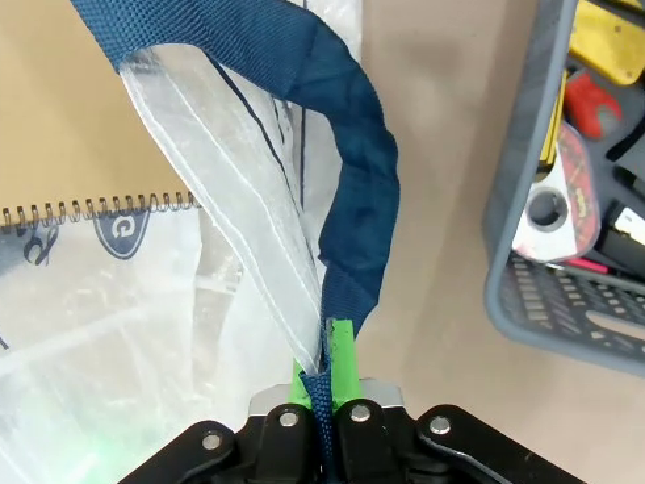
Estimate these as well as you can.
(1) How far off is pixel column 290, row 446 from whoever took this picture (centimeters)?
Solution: Roughly 9.4 cm from the viewpoint.
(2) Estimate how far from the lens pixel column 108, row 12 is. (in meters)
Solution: 0.096 m.
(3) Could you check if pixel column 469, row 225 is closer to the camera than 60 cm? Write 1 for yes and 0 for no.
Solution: 1
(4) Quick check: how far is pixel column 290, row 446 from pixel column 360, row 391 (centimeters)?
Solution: Around 3.0 cm.
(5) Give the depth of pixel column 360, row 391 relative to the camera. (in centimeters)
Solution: 11.8 cm, roughly.
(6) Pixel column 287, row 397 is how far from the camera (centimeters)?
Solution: 11.8 cm from the camera.
